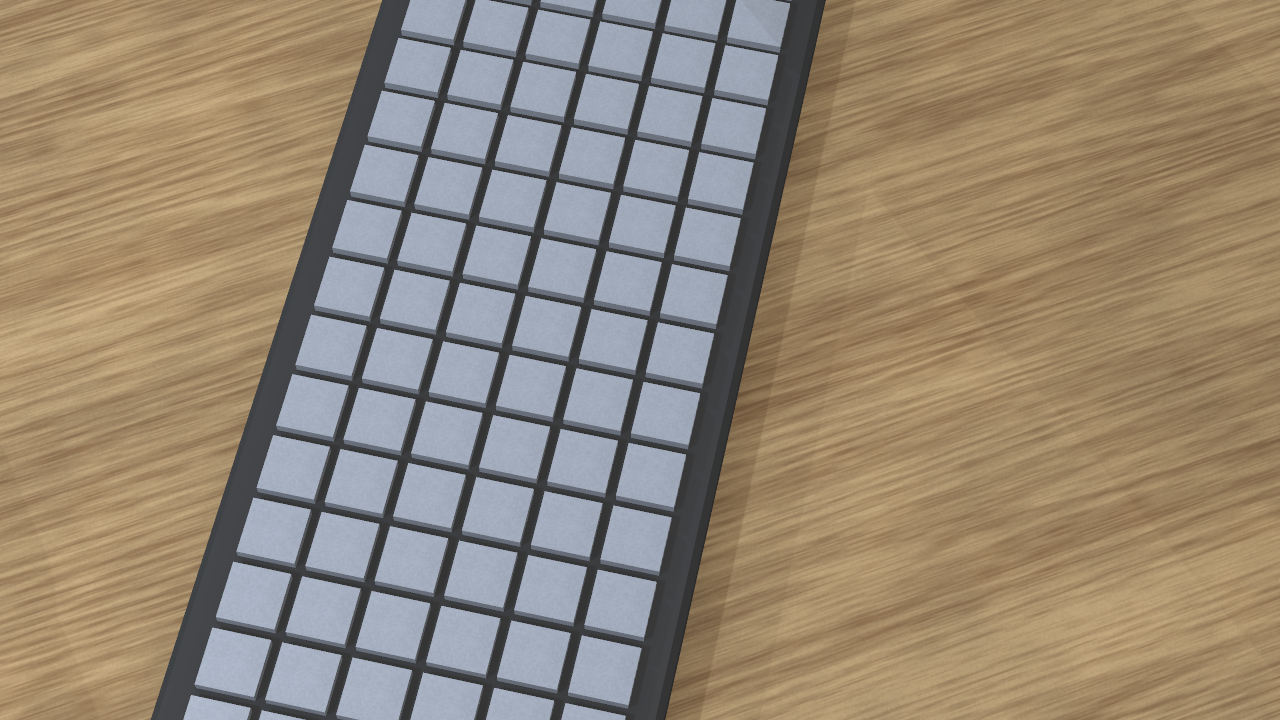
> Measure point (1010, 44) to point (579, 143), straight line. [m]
~0.140 metres
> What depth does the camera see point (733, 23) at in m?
~0.732 metres
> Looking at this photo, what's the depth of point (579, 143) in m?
~0.713 metres
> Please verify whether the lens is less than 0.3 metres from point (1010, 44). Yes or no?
No
